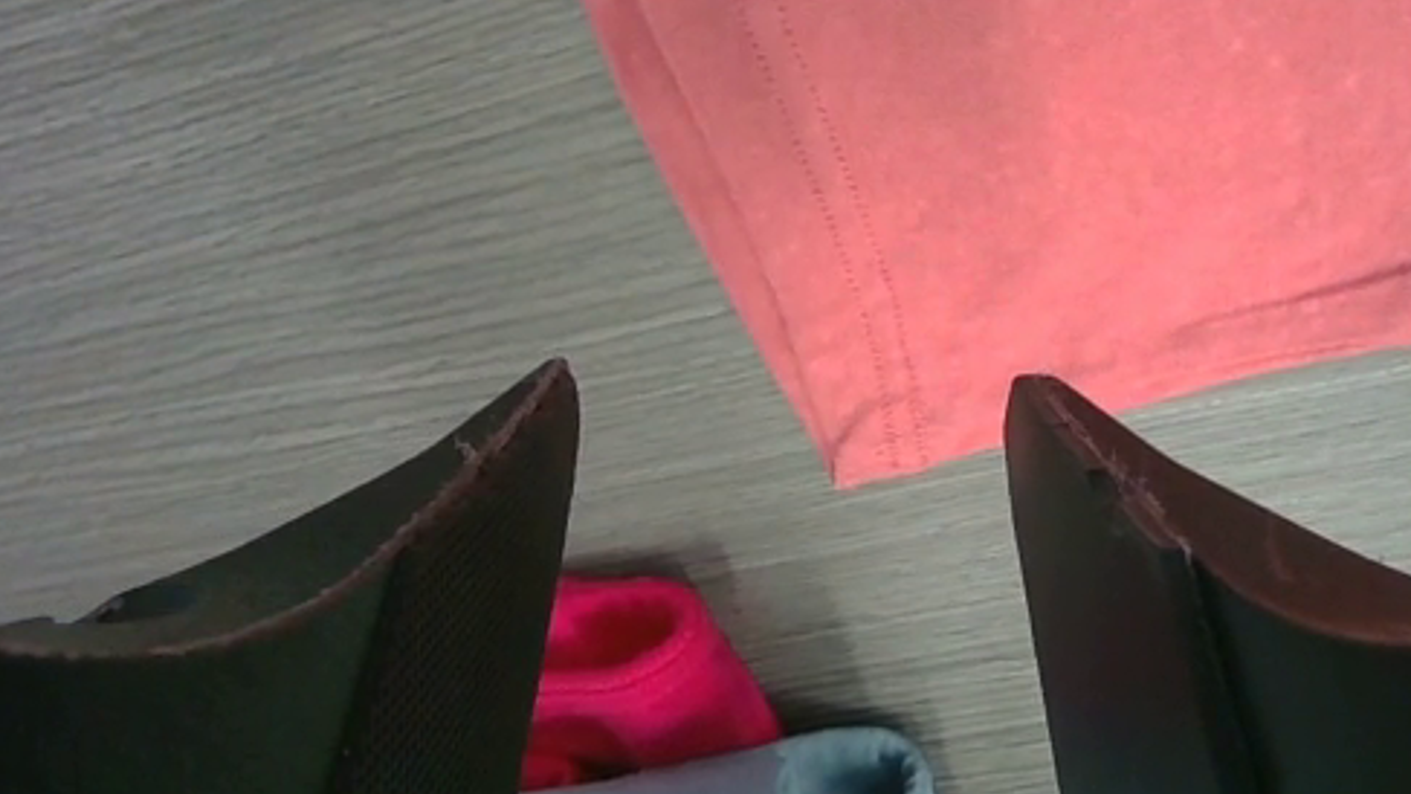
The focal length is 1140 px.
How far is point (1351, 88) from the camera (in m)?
0.193
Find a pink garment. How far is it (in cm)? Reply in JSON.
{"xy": [621, 665], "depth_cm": 24.9}
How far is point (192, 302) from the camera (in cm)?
23.3
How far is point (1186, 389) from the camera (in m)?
0.222
